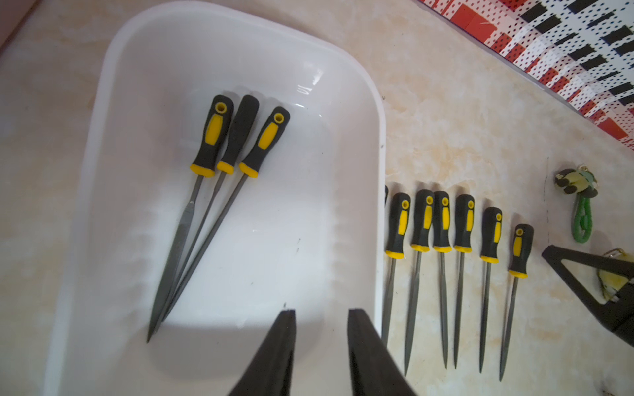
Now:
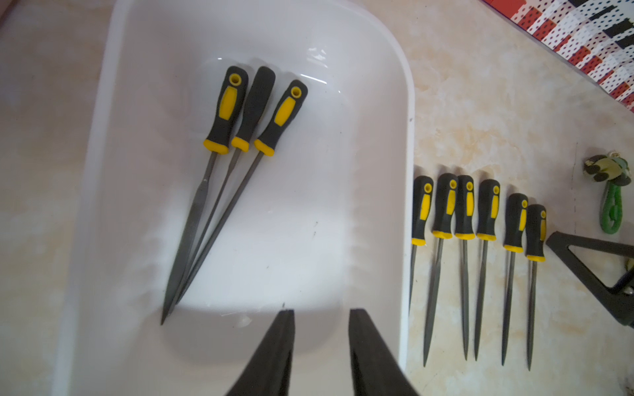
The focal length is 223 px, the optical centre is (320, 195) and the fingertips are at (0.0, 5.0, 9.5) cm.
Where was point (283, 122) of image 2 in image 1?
[266, 146]
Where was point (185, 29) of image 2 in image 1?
[172, 63]
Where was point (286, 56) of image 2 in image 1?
[269, 84]
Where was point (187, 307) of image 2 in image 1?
[173, 324]
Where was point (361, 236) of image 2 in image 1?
[342, 252]
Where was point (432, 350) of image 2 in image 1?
[413, 360]
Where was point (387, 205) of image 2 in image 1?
[363, 224]
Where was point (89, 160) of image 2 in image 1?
[81, 186]
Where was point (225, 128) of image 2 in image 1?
[211, 152]
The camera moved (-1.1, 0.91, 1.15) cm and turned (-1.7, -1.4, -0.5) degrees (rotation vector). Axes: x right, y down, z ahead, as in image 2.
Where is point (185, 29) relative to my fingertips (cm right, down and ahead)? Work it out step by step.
Match in image 1: (172, 63)
Lens distortion: small
Without the rotation = (172, 63) rotated by (1.7, 1.4, 0.5) degrees = (178, 55)
Disparity in y = 55 - 29 = 26 px
Pixels from centre = 55 - 195 = -140 px
Depth = (focal length * move down - pixels from centre * move ahead) / disparity = (223 * 0.91 - (-140) * 1.15) / 26 = (202.93 - (-161)) / 26 = 363.93 / 26 = 14.0 cm
Right of the camera ≈ -8.5 cm
Down from the camera ≈ -9.8 cm
From the fingertips = (right, down, depth) - fingertips = (-8.5, -9.8, 14.0) - (0.0, 5.0, 9.5) = (-8.5, -14.8, 4.5) cm
Would the fingertips close on that exact spot? no
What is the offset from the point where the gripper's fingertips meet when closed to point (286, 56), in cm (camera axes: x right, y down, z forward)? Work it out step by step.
Match in image 1: (269, 84)
Lens distortion: small
Without the rotation = (269, 84) rotated by (1.7, 1.4, 0.5) degrees = (275, 76)
Disparity in y = 76 - 56 = 20 px
Pixels from centre = 76 - 195 = -119 px
Depth = (focal length * move down - pixels from centre * move ahead) / disparity = (223 * 0.91 - (-119) * 1.15) / 20 = (202.93 - (-136.85)) / 20 = 339.78 / 20 = 17.0 cm
Right of the camera ≈ -2.6 cm
Down from the camera ≈ -10.0 cm
From the fingertips = (right, down, depth) - fingertips = (-2.6, -10.0, 17.0) - (0.0, 5.0, 9.5) = (-2.6, -15.0, 7.5) cm
Would the fingertips close on that exact spot? no
